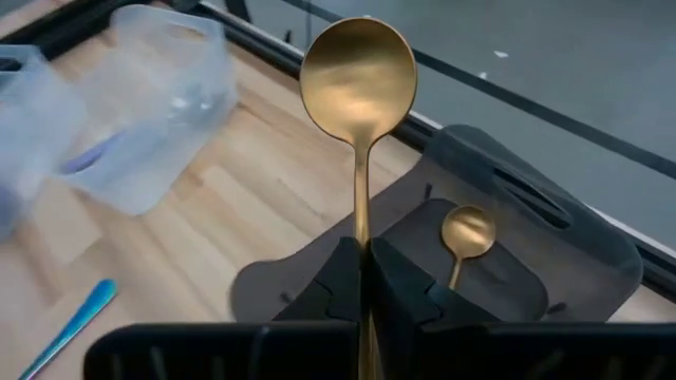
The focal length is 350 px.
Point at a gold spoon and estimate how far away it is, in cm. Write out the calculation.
Position in the image: (468, 227)
Opposite edges: (441, 227), (476, 257)
Apparent span = sqrt((476 - 441)^2 + (257 - 227)^2) = 46 px
Real span: about 3.4 cm
Distance from the camera = focal length * real span / apparent span = 350 * 3.4 / 46 = 25.9 cm
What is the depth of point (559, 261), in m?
0.265
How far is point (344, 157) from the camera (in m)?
0.340
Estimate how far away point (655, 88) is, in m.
1.365
